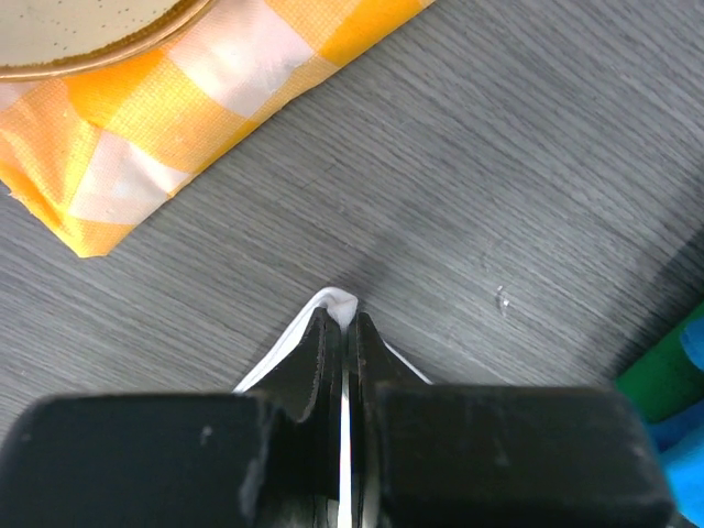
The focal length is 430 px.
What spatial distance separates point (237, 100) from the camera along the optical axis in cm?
11.0

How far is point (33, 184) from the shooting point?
11.2cm

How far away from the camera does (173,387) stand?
17.1cm

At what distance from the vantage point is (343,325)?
12.5cm

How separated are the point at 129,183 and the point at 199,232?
3.0 centimetres

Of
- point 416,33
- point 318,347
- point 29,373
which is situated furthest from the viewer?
point 29,373

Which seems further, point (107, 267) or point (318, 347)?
point (107, 267)

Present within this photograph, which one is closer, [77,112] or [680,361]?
[77,112]

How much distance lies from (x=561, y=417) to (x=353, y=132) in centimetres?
11.5

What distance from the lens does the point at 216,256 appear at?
150 millimetres

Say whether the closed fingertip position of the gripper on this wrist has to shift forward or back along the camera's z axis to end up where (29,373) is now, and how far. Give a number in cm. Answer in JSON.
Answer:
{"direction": "forward", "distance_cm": 1.9}

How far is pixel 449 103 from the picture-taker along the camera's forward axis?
0.131m

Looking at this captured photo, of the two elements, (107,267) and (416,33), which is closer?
(416,33)

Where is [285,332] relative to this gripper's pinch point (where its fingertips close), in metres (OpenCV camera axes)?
(-0.022, 0.006, 0.011)

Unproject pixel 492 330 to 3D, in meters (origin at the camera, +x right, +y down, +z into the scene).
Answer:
(0.052, 0.024, 0.161)

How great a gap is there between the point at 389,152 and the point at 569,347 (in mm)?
101

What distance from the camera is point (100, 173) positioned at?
0.113 metres

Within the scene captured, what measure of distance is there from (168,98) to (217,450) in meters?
0.101

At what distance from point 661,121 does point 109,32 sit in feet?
0.510

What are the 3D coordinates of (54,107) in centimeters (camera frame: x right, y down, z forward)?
(-7.5, -4.0, 10.7)

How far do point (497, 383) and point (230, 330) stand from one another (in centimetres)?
10.6

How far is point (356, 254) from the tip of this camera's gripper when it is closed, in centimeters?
2.3

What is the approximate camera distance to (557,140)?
135 millimetres

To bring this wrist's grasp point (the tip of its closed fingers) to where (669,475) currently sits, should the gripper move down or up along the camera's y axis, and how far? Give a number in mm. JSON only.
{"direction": "down", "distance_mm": 48}

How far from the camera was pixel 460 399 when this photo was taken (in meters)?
0.034

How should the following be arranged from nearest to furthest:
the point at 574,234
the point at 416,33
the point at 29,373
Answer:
the point at 416,33, the point at 574,234, the point at 29,373

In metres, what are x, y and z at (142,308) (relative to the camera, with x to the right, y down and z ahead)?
(-0.077, 0.015, 0.157)
